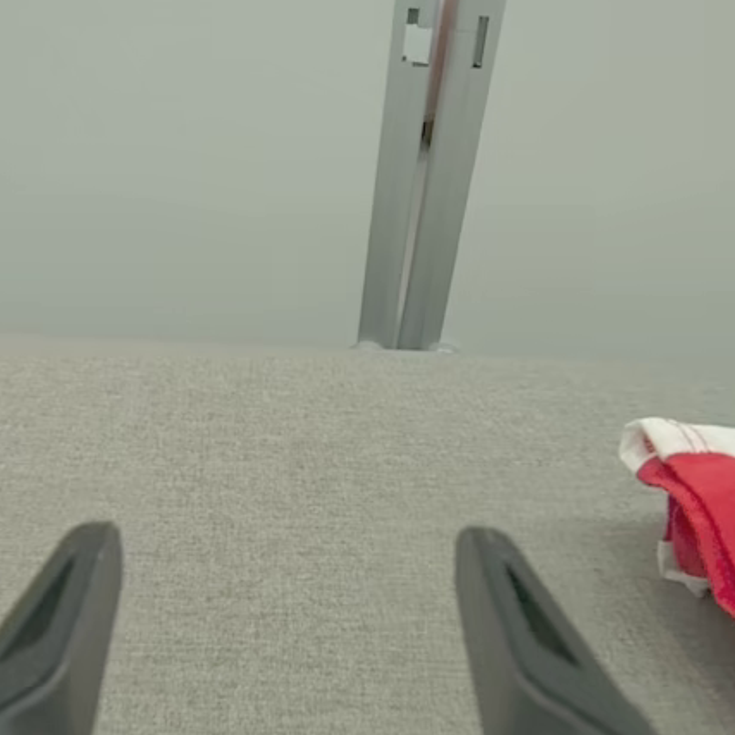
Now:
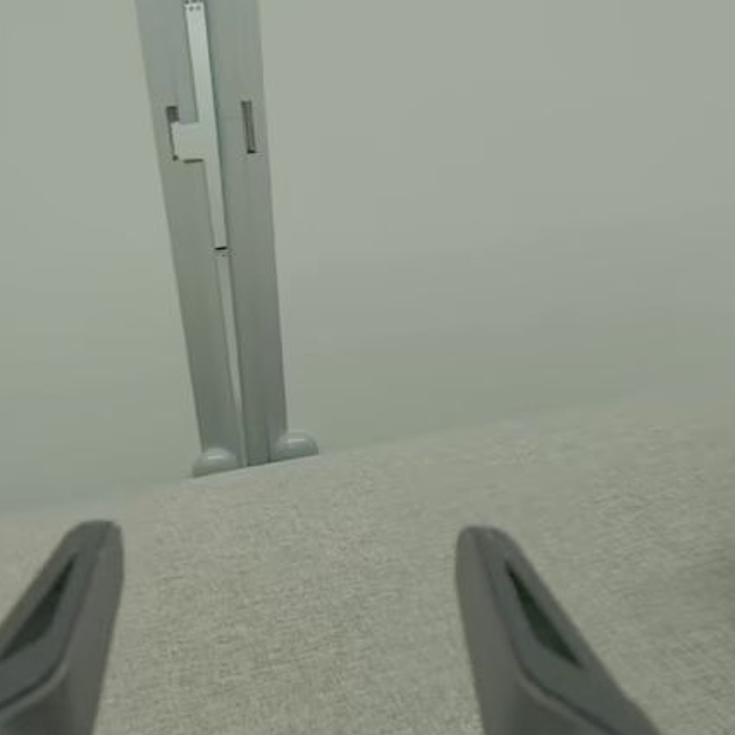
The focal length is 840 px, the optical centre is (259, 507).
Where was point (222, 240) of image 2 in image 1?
[427, 146]
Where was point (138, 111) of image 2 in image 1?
[380, 9]
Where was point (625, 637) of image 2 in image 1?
hidden
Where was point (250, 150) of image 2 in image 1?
[475, 65]
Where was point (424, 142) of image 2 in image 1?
[642, 90]
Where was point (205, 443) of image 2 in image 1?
[361, 334]
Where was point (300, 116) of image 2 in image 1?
[530, 41]
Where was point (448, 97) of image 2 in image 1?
[677, 51]
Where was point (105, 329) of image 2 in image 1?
[299, 208]
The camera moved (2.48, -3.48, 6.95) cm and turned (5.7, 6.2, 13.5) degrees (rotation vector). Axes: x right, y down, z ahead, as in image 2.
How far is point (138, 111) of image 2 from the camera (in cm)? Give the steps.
Match in image 1: (380, 9)
Lens distortion: small
Corrected for the turn = (380, 9) rotated by (-5.7, -6.2, -13.5) degrees = (182, 113)
Parallax in x = 182 − 138 = 44 px
Pixels from centre = 182 − 259 = -77 px
Depth = (focal length × move right − pixels from centre × move ahead) / parallax = (840 × 2.48 − (-77) × 6.95) / 44 = (2083.2 − (-535.15)) / 44 = 2618.35 / 44 = 59.5 cm
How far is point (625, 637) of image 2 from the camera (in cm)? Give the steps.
Match in image 1: hidden, so can't triangulate
Estimated depth ≈ 25.0 cm
